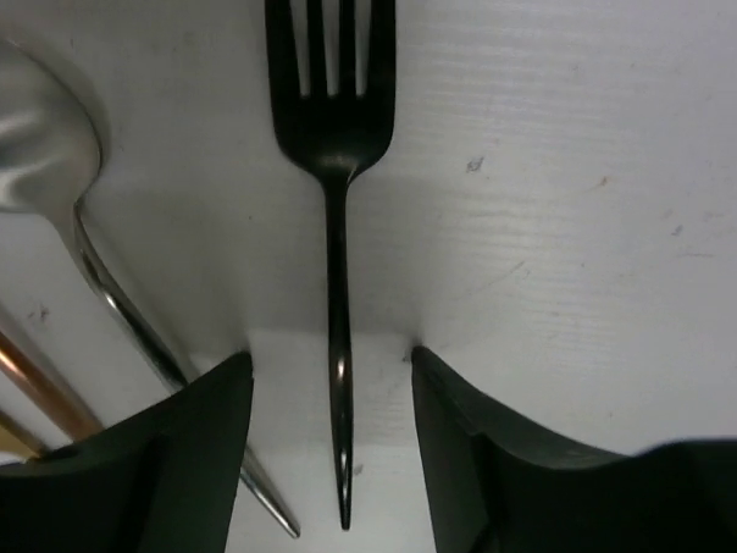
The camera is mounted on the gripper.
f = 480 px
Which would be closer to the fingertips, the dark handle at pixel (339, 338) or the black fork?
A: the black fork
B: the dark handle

B

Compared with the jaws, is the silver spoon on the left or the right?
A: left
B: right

A

